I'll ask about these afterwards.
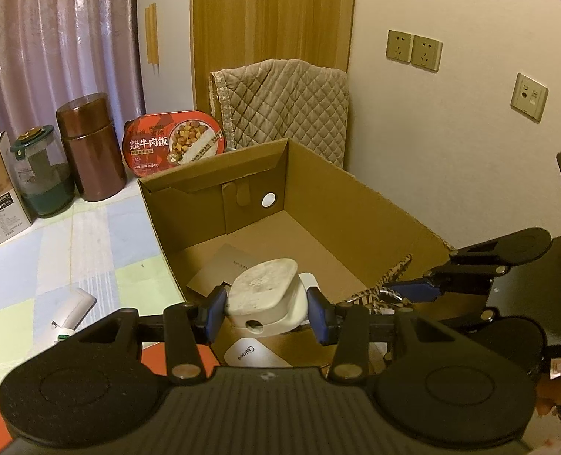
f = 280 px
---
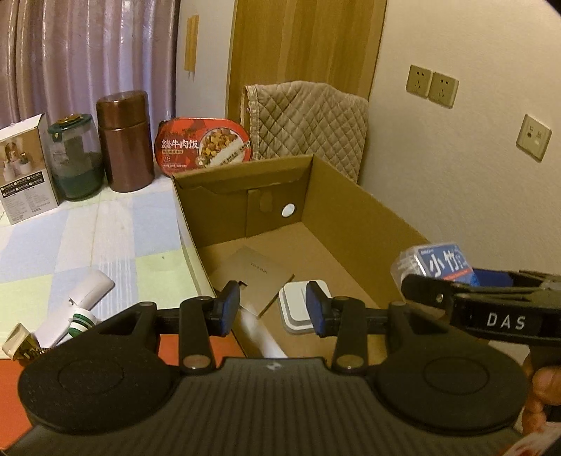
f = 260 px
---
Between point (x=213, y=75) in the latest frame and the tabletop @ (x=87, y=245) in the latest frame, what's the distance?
approx. 54.4 centimeters
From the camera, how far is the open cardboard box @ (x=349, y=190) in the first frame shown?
approx. 31.3 centimeters
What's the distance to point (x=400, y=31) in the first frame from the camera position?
approx. 56.6 centimeters
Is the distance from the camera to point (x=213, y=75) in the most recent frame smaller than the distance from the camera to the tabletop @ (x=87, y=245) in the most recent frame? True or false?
false
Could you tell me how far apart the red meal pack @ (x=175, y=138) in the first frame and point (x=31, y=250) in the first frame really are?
approx. 34.5 centimeters
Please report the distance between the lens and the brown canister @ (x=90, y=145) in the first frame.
approx. 39.2 centimeters
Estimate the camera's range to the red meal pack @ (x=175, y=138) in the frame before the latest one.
approx. 48.1 centimeters
